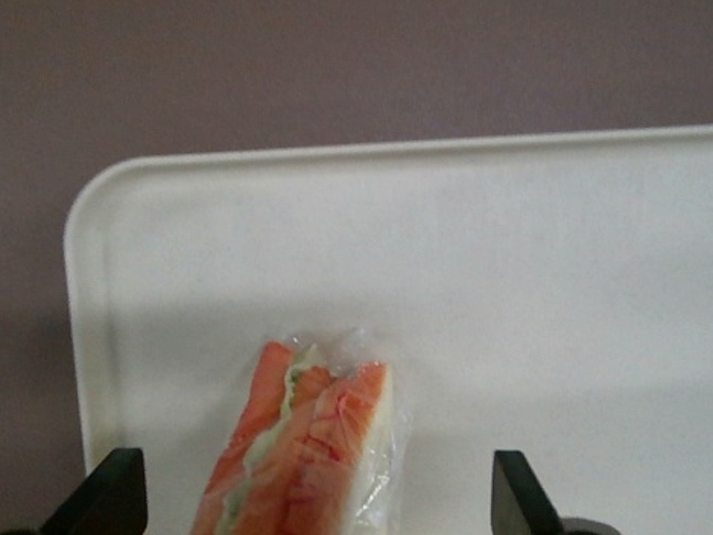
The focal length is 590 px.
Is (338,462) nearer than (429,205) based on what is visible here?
Yes

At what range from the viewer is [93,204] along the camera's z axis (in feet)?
0.76

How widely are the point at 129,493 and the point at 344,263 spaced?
0.12 m

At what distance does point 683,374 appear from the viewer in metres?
0.25

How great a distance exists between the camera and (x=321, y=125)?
240mm

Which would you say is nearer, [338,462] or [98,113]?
[338,462]

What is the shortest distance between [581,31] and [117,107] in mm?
191

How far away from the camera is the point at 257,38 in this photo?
0.24 metres

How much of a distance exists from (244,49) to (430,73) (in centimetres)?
7.6

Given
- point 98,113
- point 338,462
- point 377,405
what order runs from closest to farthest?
point 338,462 → point 377,405 → point 98,113

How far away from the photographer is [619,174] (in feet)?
0.80

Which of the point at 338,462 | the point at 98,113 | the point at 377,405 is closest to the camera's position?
the point at 338,462

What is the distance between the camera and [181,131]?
23.8 cm

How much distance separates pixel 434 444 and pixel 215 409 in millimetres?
92

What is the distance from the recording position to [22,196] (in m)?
0.24

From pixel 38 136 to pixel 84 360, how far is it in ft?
0.30

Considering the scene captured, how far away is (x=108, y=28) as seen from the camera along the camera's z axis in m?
0.24

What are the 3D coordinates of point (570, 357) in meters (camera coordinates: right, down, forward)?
(0.090, 0.038, 0.246)

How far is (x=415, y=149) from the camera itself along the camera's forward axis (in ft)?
0.78

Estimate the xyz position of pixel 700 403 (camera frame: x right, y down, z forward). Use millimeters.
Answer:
(148, 58, 249)

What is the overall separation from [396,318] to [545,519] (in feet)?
0.44

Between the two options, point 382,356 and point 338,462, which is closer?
point 338,462

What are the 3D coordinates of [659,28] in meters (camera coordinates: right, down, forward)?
(0.125, -0.099, 0.241)
